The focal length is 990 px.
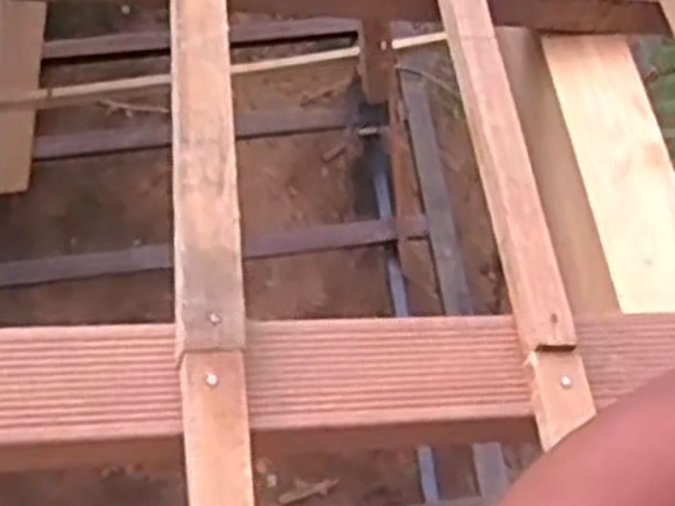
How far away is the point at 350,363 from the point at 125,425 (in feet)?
0.448

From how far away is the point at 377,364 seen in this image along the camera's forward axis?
61.5 centimetres

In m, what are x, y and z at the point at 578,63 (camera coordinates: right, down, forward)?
(0.216, -0.169, 0.858)

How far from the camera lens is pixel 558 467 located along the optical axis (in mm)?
411

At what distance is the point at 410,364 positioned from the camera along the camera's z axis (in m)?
0.619

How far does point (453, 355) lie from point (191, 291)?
169 mm

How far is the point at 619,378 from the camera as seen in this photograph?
2.086 feet

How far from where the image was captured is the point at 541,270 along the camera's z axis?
24.84 inches

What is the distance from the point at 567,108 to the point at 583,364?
276 millimetres

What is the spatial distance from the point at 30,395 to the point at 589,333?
13.61 inches

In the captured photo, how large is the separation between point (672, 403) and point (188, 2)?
45.0 centimetres

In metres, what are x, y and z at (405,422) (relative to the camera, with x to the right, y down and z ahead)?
(0.042, 0.100, 0.597)

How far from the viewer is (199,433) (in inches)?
21.71

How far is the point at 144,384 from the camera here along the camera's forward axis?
1.896 ft

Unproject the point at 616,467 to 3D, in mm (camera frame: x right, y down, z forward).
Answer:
(111, 85, 396)

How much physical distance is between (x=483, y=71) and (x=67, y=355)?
0.348 meters

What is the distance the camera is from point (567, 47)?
85.6cm

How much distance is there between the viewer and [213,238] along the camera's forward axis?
603 mm
